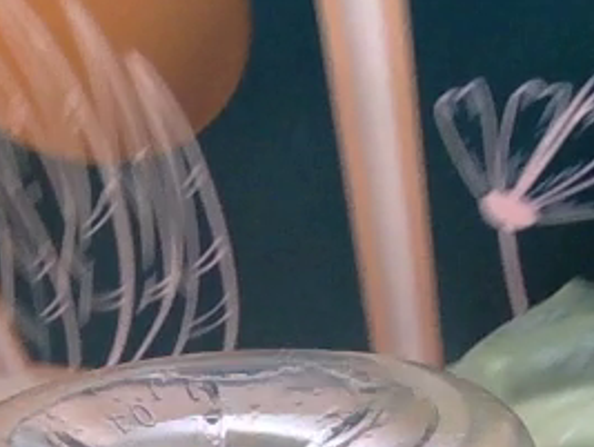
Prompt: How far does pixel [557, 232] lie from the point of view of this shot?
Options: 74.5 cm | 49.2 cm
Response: 49.2 cm

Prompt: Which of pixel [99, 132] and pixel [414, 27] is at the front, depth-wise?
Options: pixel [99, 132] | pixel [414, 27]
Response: pixel [414, 27]

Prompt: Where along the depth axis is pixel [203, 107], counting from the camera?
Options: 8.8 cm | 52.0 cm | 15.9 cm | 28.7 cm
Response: 52.0 cm

